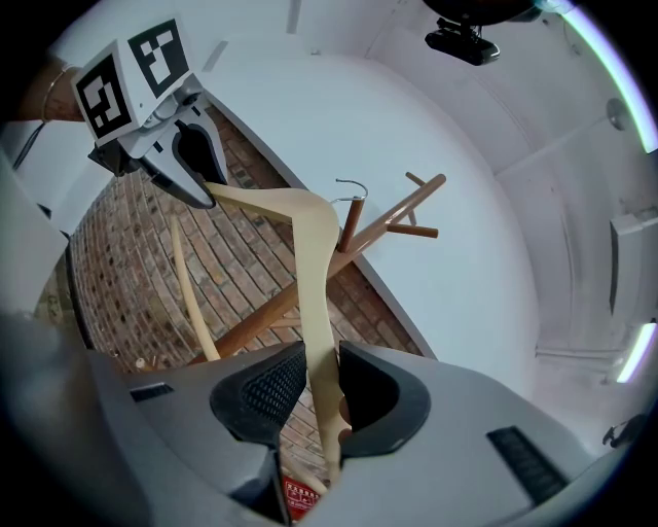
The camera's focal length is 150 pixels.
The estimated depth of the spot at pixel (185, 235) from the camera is 46 centimetres.
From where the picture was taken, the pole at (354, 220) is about 22 centimetres away.
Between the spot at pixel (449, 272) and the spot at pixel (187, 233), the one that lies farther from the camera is the spot at pixel (449, 272).
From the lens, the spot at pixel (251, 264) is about 51 centimetres away.
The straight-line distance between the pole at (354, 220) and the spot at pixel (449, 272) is 56 centimetres.
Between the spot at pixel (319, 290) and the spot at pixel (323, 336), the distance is 3 centimetres.
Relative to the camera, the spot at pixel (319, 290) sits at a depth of 11 centimetres.
